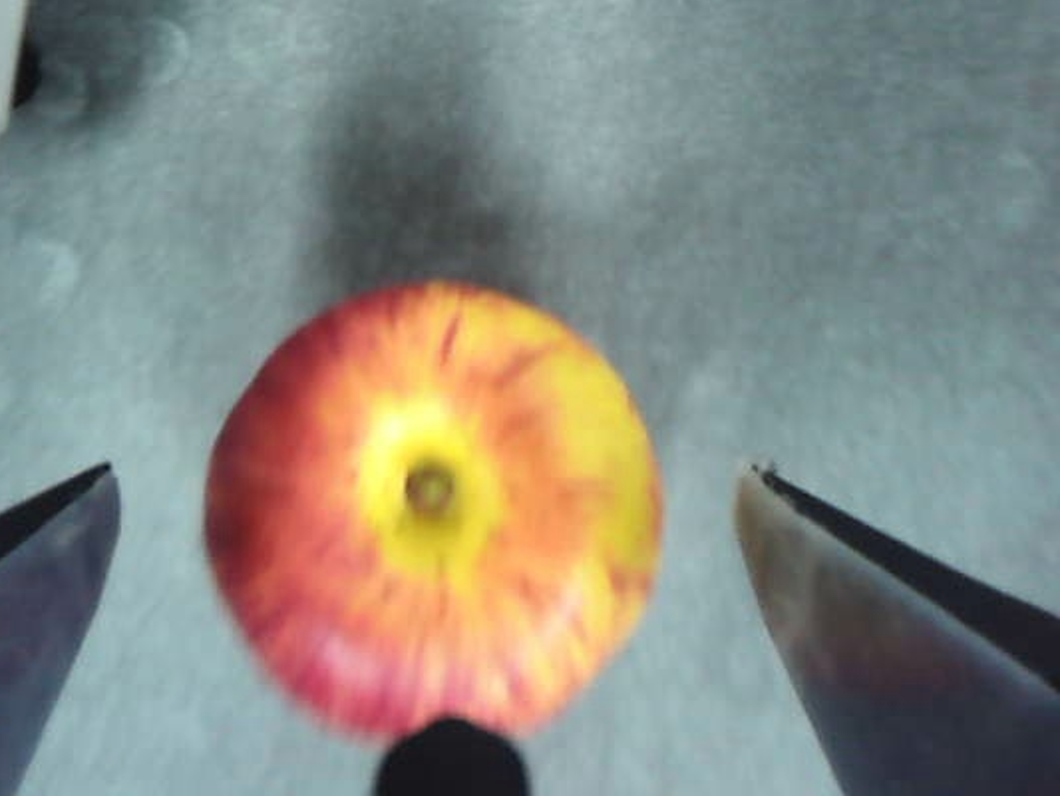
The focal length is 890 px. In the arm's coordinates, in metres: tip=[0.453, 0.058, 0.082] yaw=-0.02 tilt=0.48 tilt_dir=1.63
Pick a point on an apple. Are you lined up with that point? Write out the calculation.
Apple: pixel (434, 488)
Where the gripper would land: (438, 488)
Offset right in the picture ~ -0.001 m
Offset up in the picture ~ 0.000 m
Picture right, in the arm's axes = (cos(yaw), sin(yaw)) = (cos(-0.02), sin(-0.02)) = (1.000, -0.020)
Picture up, in the arm's axes = (-sin(yaw), cos(yaw)) = (0.020, 1.000)
Move = offset right * picture right + offset up * picture up = -0.001 * (1.000, -0.020) + 0.000 * (0.020, 1.000) = (-0.001, 0.000) m
Goal = tip + move = (0.453, 0.058) + (-0.001, 0.000) = (0.452, 0.058) m
Length of the move = sqrt((-0.001)**2 + 0.000**2) = 0.001 m
Lined up (within 0.02 m)? 0.001 < 0.02, so yes
